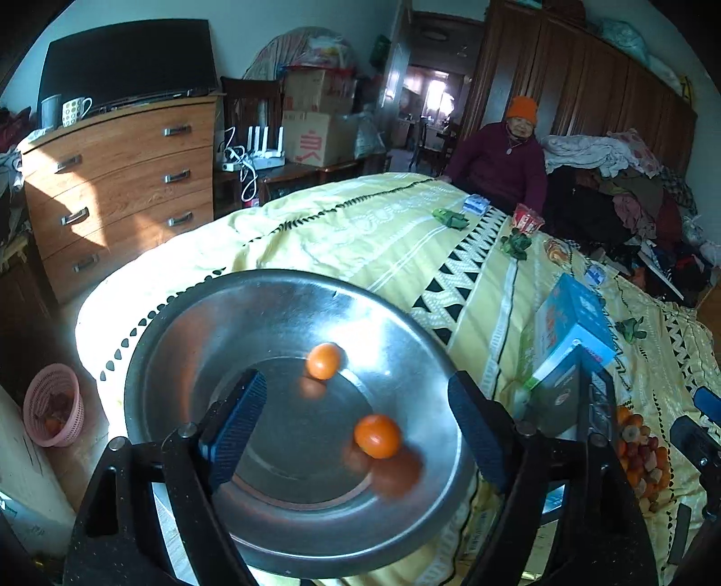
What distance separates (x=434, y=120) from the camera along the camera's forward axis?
12.944 ft

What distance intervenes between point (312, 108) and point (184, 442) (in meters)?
1.68

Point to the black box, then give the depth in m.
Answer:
(559, 397), 0.220 m

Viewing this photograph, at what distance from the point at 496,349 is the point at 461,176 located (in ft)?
4.84

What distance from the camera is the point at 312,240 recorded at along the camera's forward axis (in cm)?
54.0

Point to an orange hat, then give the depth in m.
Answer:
[522, 110], 1.045 m

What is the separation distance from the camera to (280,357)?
301mm

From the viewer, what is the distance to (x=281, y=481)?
0.20m

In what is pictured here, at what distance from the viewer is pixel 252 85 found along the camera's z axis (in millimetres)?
1135

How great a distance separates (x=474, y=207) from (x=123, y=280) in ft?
3.53

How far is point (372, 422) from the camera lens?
235mm

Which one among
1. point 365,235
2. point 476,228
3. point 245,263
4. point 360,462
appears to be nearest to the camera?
point 360,462

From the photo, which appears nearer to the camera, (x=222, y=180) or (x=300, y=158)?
(x=222, y=180)

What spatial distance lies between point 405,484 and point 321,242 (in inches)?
17.76

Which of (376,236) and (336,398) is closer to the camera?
(336,398)

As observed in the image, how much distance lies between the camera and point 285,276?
0.958 feet

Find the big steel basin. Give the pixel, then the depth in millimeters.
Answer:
[189, 325], 214 millimeters

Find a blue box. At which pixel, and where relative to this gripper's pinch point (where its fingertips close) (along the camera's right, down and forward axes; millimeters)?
[572, 316], offset (269, -14, 144)

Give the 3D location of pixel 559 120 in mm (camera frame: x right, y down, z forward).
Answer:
(1443, -1299, 1285)

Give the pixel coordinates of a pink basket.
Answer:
[54, 406]

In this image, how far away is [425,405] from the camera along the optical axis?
0.855 ft

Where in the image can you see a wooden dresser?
[122,180]

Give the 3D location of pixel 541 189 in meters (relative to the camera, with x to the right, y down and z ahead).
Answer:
(0.959, -0.580, 1.150)
